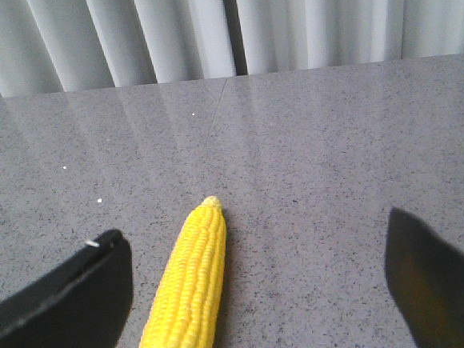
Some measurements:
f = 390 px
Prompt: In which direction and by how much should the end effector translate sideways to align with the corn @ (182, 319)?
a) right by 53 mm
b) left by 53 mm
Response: b)

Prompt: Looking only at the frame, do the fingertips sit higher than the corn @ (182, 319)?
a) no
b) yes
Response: b)

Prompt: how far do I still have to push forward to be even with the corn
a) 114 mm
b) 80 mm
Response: a)

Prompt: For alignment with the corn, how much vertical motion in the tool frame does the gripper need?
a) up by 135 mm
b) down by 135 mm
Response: b)

